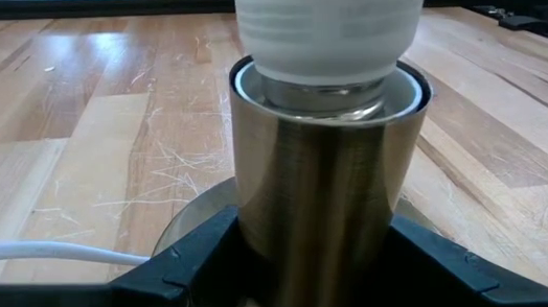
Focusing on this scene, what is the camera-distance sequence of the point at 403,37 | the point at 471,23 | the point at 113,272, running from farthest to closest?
the point at 471,23 → the point at 113,272 → the point at 403,37

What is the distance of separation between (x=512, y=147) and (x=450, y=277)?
198 mm

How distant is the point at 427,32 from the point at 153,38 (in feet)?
1.10

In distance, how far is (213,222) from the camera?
90 mm

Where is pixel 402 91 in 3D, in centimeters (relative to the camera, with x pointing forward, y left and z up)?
(7.0, -2.6, 1.3)

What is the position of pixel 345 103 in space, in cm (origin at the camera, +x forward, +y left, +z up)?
(6.3, -1.3, 0.9)

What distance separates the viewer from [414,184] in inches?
7.30

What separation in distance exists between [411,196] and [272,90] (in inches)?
5.40

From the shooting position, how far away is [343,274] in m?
0.08

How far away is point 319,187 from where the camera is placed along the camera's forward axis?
0.07 m

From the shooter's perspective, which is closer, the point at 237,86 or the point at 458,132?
the point at 237,86

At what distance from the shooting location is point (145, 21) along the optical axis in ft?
1.49

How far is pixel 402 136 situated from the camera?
0.07 meters

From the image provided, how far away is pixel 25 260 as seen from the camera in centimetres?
12.4

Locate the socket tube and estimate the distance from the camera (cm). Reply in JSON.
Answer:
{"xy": [320, 202], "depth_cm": 7.0}

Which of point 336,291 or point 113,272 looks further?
point 113,272

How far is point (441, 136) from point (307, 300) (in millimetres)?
182

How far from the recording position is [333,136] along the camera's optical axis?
0.201 ft
